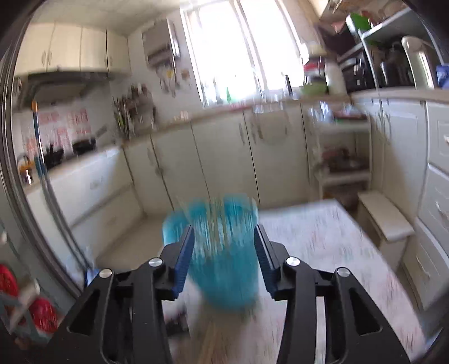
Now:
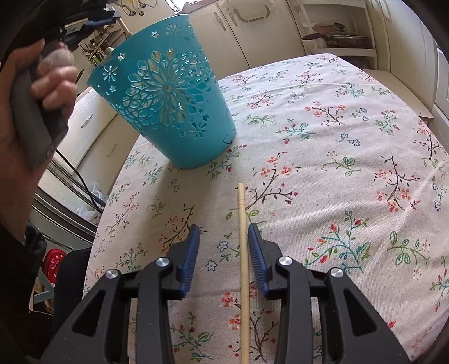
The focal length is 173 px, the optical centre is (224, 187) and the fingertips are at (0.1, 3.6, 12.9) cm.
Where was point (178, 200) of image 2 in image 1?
[210, 334]
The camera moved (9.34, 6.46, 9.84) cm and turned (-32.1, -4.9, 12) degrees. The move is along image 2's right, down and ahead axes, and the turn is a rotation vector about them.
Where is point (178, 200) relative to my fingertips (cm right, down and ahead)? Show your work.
In image 1: (210, 334)
Lens distortion: too large to triangulate
Estimated depth ≈ 18.6 cm
Right of the camera ≈ -5.2 cm
Down from the camera ≈ 1.4 cm
From the fingertips = (right, down, depth) - fingertips = (-5.2, 1.4, 18.6) - (0.1, 3.6, 12.9) = (-5.3, -2.2, 5.7) cm
Between the fingers? no
